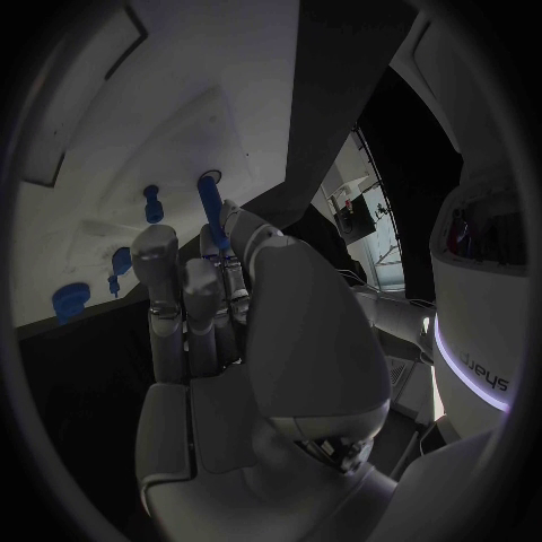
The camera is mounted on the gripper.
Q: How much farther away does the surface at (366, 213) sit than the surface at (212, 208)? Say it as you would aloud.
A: one hundred nine centimetres
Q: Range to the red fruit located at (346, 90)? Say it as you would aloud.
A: can't see any red fruit
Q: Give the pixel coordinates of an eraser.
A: no eraser in this image
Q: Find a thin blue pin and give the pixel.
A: (213, 208)
